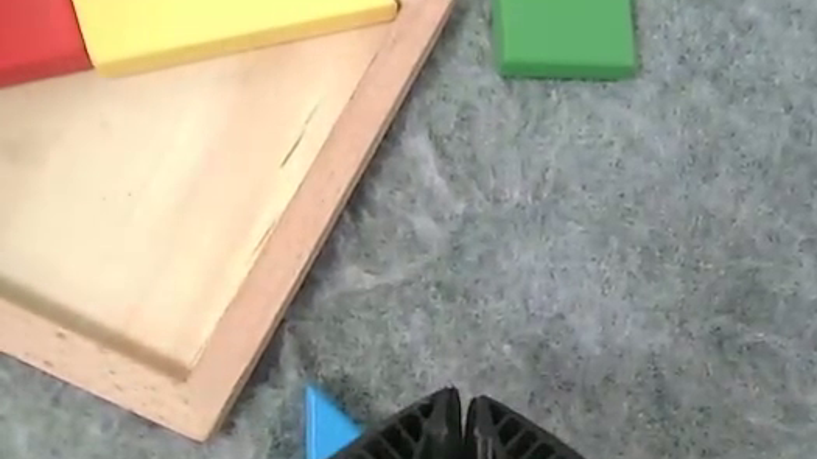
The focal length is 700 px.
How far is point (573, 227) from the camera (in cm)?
18.2
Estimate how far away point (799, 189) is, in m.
0.197
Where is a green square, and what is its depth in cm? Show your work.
Pixel: (562, 3)
Endpoints: (490, 4), (631, 4)
Size in the image = 631 - 490 = 141 px
Physical size ≈ 3.7 cm
Distance from the camera = focal length · physical size / size in the image = 700 · 3.7 / 141 = 18.4 cm
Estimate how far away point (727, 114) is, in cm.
19.5
